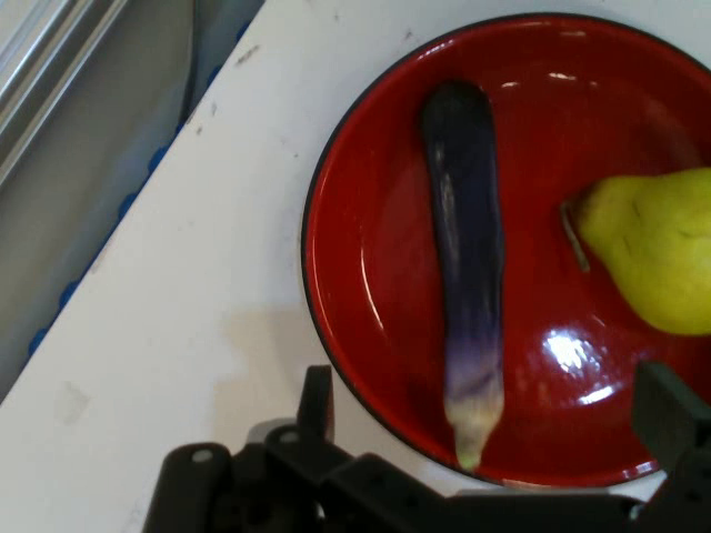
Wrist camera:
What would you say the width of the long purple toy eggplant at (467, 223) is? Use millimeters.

31 millimeters

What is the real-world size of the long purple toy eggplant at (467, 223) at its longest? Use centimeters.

19.2 centimeters

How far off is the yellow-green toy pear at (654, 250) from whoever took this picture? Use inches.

12.1 inches

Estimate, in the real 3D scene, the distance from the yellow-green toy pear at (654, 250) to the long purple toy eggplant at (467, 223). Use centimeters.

8.9 centimeters

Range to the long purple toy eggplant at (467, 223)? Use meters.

0.347 meters

